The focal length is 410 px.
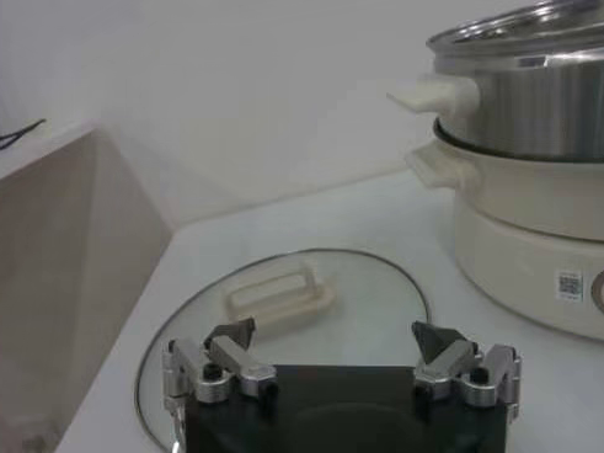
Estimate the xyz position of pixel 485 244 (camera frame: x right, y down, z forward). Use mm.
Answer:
(152, 15, 327)

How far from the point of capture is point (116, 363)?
0.413 metres

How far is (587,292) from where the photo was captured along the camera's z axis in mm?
266

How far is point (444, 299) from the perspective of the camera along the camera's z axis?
1.231ft

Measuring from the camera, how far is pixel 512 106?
0.247m

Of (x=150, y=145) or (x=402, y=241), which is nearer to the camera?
(x=402, y=241)

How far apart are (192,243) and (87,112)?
0.256 meters

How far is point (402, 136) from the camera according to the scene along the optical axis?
652mm

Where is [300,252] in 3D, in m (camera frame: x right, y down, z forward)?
(-0.001, 0.034, 0.515)

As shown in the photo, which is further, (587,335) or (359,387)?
(587,335)

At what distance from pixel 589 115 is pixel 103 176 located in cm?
66.8

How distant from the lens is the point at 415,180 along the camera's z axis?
624mm

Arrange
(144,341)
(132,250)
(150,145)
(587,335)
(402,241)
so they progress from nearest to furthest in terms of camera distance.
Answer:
(587,335) → (144,341) → (402,241) → (150,145) → (132,250)

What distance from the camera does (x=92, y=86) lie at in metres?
0.616

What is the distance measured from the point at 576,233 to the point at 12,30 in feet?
2.389

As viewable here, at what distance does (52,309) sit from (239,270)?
0.492m

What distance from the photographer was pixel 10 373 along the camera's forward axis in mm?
854
